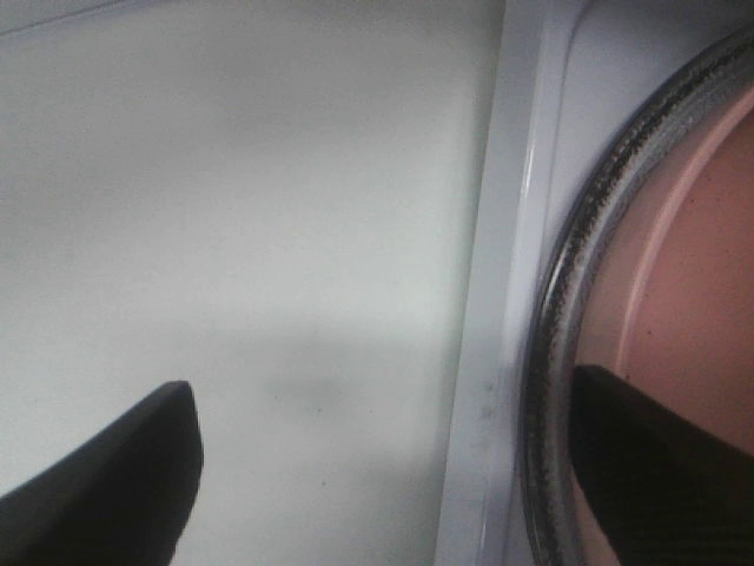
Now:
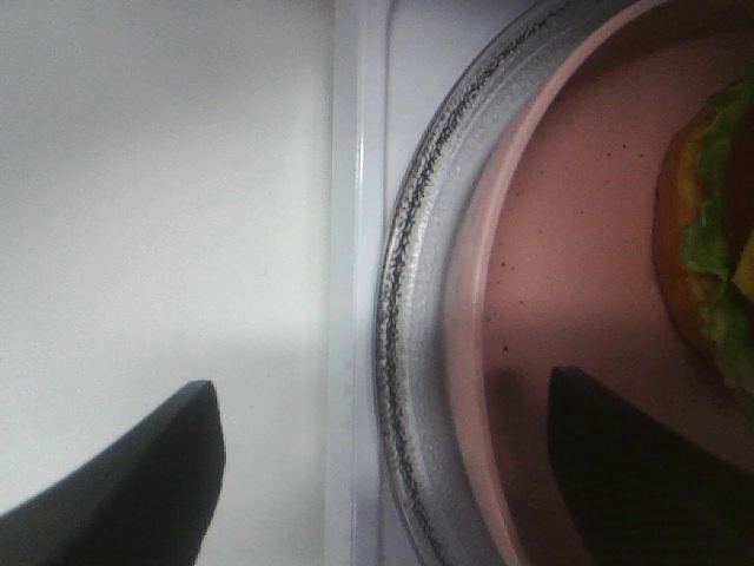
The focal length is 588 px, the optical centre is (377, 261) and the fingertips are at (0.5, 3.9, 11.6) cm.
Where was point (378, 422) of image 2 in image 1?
[520, 445]
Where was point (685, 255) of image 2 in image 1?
out of view
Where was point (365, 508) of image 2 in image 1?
[494, 522]
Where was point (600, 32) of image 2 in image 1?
out of view
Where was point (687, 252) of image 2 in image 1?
out of view
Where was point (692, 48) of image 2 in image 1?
out of view
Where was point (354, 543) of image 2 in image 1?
[478, 562]
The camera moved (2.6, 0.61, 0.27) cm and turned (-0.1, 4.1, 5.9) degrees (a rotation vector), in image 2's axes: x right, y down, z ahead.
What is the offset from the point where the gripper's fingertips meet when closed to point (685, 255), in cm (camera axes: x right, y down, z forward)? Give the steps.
Match in image 1: out of view, so can't triangulate
Depth by eye ≈ 18.2 cm
Right of the camera = (x − centre x) × depth ÷ focal length = (685 − 377) × 18.2 ÷ 588 = 9.5 cm
Down from the camera = (y − centre y) × depth ÷ focal length = (255 − 261) × 18.2 ÷ 588 = -0.2 cm
From the fingertips = (right, down, depth) − fingertips = (9.5, -0.2, 18.2) − (0.5, 3.9, 11.6) = (9.0, -4.1, 6.6) cm
If I closed now, would that point be between the fingertips? no
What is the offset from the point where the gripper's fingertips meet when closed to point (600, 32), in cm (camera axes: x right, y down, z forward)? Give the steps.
Match in image 1: out of view, so can't triangulate
Depth by eye ≈ 14.0 cm
Right of the camera = (x − centre x) × depth ÷ focal length = (600 − 377) × 14.0 ÷ 588 = 5.3 cm
Down from the camera = (y − centre y) × depth ÷ focal length = (32 − 261) × 14.0 ÷ 588 = -5.5 cm
From the fingertips = (right, down, depth) − fingertips = (5.3, -5.5, 14.0) − (0.5, 3.9, 11.6) = (4.8, -9.4, 2.4) cm
If I closed now, would that point be between the fingertips? no
